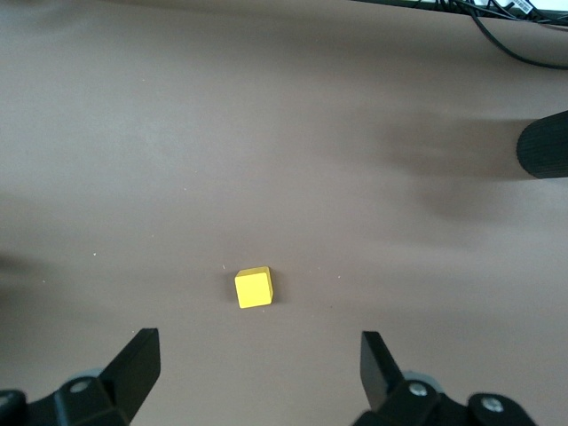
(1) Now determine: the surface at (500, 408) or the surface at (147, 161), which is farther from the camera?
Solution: It's the surface at (147, 161).
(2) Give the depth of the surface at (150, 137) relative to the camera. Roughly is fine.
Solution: Maybe 22 inches.
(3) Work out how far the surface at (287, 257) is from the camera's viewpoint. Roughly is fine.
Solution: 22 inches or so.
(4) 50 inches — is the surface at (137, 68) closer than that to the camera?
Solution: Yes.
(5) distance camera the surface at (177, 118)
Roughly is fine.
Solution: Estimated at 22 inches.
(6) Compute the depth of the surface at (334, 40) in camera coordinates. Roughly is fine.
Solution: Roughly 21 inches from the viewpoint.
